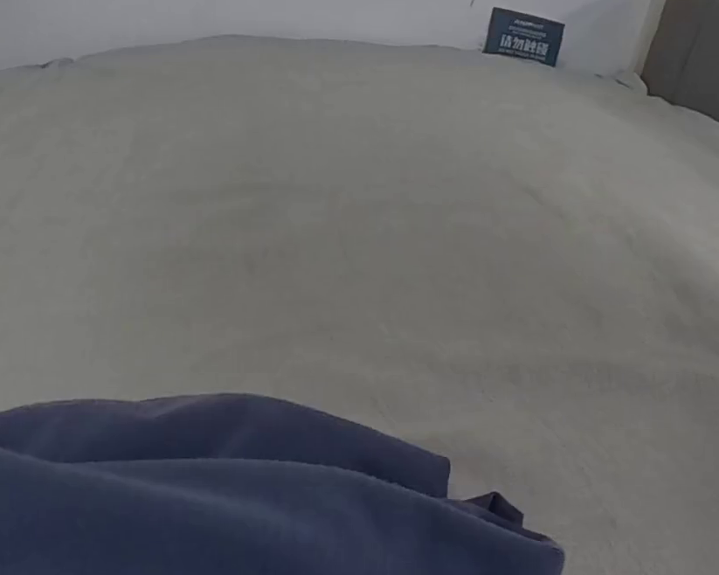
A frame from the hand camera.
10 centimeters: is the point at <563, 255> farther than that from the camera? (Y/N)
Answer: Y
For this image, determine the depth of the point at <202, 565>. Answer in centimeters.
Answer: 9.4 centimeters.
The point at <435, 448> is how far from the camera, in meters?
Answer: The point at <435, 448> sits about 0.151 meters away.
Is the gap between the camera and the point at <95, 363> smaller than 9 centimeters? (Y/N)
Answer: N
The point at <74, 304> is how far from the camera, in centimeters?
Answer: It's roughly 19.8 centimeters from the lens.
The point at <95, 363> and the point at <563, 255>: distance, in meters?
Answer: Close to 0.231 meters.
